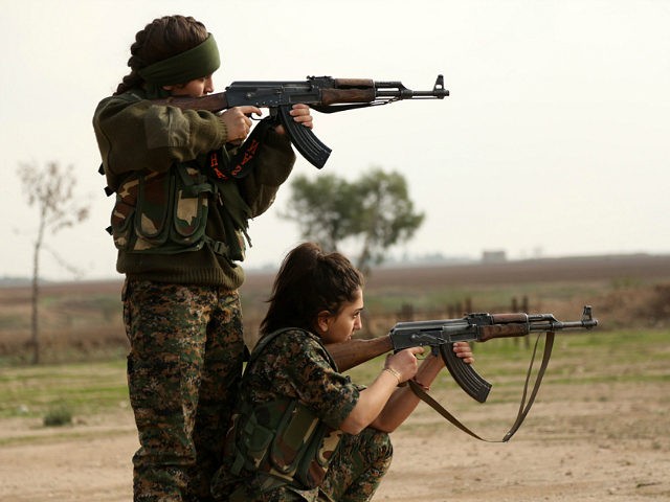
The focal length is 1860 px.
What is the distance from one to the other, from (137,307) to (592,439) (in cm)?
950

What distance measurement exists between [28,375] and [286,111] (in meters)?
33.5

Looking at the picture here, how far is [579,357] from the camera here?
3474 centimetres

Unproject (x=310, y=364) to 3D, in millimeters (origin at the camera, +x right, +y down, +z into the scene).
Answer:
(-103, 477, 7815)

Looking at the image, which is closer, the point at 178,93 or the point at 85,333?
the point at 178,93

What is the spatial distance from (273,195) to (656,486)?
4.76m

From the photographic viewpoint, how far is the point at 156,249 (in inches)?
295

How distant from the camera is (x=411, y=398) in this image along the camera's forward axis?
8.66 meters

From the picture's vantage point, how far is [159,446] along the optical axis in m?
7.54

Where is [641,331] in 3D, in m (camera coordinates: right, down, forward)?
(7.83, 2.05, 47.57)

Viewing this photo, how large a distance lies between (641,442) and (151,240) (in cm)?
908

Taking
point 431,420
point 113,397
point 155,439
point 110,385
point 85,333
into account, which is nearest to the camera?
point 155,439

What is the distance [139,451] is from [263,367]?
2.19 ft

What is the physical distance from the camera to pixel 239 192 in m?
8.04

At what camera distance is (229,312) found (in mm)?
8015

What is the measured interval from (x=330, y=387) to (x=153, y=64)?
60.3 inches

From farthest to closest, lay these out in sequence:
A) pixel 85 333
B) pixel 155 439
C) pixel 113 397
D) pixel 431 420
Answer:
pixel 85 333 > pixel 113 397 > pixel 431 420 > pixel 155 439

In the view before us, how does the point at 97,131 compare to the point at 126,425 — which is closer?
the point at 97,131

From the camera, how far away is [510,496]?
12037mm

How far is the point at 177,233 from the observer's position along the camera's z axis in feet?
24.5

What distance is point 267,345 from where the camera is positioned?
26.4 ft

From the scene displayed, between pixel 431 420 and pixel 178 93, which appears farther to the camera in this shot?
pixel 431 420

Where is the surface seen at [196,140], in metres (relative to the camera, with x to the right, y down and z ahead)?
(-0.55, -0.44, 7.40)
